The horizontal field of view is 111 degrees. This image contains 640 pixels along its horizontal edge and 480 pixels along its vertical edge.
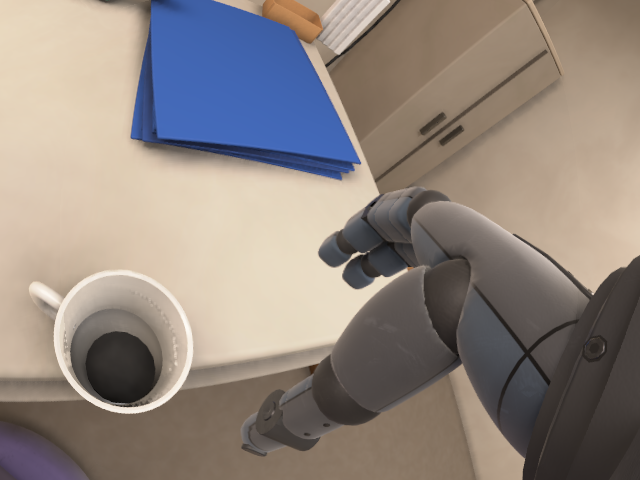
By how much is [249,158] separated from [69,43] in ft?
1.159

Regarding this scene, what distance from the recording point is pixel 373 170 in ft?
5.616

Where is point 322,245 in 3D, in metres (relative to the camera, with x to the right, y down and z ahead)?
(0.001, 0.003, 0.179)

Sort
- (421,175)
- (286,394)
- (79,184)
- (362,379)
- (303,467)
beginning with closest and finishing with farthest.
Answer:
(362,379), (286,394), (79,184), (303,467), (421,175)

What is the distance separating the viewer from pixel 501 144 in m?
1.586

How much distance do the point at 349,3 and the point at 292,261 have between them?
76.7 cm

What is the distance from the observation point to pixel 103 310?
25.4 centimetres

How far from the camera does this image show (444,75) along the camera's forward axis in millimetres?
1145

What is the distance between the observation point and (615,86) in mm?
1053

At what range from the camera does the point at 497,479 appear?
139.5cm

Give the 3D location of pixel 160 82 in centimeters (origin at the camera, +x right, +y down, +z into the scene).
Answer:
(-21.5, -21.2, 37.6)

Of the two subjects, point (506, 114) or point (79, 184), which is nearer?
point (79, 184)

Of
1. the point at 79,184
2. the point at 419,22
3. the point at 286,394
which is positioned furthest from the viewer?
the point at 419,22

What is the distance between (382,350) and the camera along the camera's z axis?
2.83 inches

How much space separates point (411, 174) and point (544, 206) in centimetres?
78.0

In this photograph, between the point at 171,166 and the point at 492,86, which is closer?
the point at 171,166

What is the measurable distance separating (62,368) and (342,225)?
17.23 inches

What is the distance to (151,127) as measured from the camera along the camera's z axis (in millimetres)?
363

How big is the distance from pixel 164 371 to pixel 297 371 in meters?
1.020

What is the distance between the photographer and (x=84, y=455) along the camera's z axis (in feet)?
2.033

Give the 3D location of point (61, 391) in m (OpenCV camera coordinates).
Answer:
(-0.248, 0.146, 0.227)

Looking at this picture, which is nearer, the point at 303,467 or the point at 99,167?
the point at 99,167

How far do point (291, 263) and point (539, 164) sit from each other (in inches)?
62.59
